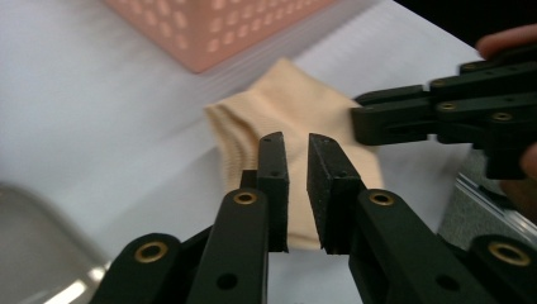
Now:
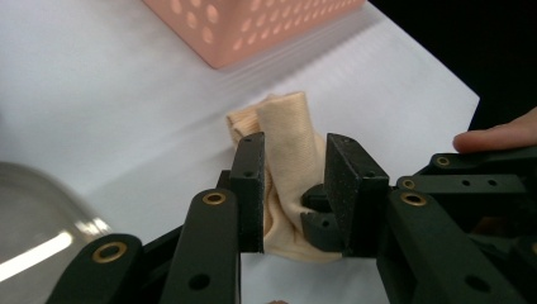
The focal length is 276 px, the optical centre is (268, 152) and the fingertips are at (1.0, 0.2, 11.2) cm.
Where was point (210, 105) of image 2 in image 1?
[193, 109]
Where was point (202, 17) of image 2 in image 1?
[173, 24]
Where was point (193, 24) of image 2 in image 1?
[168, 33]
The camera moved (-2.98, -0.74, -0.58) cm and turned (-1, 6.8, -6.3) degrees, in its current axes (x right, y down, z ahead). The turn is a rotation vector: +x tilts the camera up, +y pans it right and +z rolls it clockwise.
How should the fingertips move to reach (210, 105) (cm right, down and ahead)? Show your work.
Match in image 1: (193, 109)
Lens distortion: small
Without the rotation = (193, 109) rotated by (1, -6.8, 6.3) degrees = (162, 92)
Parallax in x = 162 − 210 = -48 px
Pixels from centre = 162 − 268 = -106 px
Depth = (focal length × move right − pixels from centre × move ahead) ÷ parallax = (276 × (-2.98) − (-106) × (-0.58)) ÷ (-48) = (-822.48 − 61.48) ÷ (-48) = -883.96 ÷ (-48) = 18.4 cm
Right of the camera = (x − centre x) × depth ÷ focal length = (210 − 268) × 18.4 ÷ 276 = -3.9 cm
Down from the camera = (y − centre y) × depth ÷ focal length = (105 − 152) × 18.4 ÷ 276 = -3.1 cm
From the fingertips = (right, down, depth) − fingertips = (-3.9, -3.1, 18.4) − (1.0, 0.2, 11.2) = (-4.9, -3.3, 7.2) cm
Between the fingers? no
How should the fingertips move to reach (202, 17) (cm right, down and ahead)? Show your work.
Match in image 1: (173, 24)
Lens distortion: small
Without the rotation = (173, 24) rotated by (1, -6.8, 6.3) degrees = (150, 0)
Parallax in x = 150 − 202 = -52 px
Pixels from centre = 150 − 268 = -118 px
Depth = (focal length × move right − pixels from centre × move ahead) ÷ parallax = (276 × (-2.98) − (-118) × (-0.58)) ÷ (-52) = (-822.48 − 68.44) ÷ (-52) = -890.92 ÷ (-52) = 17.1 cm
Right of the camera = (x − centre x) × depth ÷ focal length = (202 − 268) × 17.1 ÷ 276 = -4.1 cm
Down from the camera = (y − centre y) × depth ÷ focal length = (17 − 152) × 17.1 ÷ 276 = -8.4 cm
From the fingertips = (right, down, depth) − fingertips = (-4.1, -8.4, 17.1) − (1.0, 0.2, 11.2) = (-5.1, -8.6, 5.9) cm
Between the fingers? no
